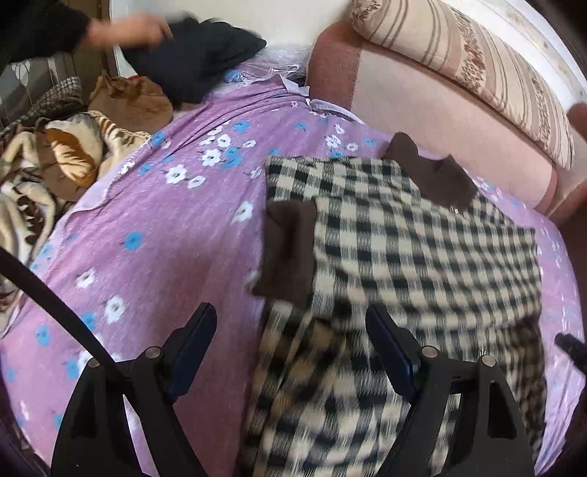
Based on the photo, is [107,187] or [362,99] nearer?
[107,187]

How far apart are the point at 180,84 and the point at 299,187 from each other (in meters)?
0.297

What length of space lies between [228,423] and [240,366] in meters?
0.046

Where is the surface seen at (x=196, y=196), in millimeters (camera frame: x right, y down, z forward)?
(-102, -52, 223)

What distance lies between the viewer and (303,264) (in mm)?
166

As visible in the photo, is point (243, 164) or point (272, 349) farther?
point (243, 164)

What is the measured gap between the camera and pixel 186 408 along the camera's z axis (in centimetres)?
11.7

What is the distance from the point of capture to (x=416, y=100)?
328 millimetres

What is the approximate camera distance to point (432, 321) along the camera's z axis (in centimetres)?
16.7

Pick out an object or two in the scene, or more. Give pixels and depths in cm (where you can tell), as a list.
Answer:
- purple floral sheet (153, 235): 19.2 cm
- dark garment (194, 58)
- checked coat (422, 257): 19.9 cm
- brown cuff (290, 249): 17.5 cm
- brown collar (429, 172): 28.1 cm

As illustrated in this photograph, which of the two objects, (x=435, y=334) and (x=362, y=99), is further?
(x=362, y=99)

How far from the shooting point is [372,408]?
0.367 ft

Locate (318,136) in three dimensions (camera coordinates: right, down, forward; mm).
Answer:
(41, -166, 315)

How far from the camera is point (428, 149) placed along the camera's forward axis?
0.386 metres

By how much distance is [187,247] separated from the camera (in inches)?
7.49

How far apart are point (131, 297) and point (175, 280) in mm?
46

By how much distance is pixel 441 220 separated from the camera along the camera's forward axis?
232 millimetres

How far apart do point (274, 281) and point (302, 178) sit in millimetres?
111
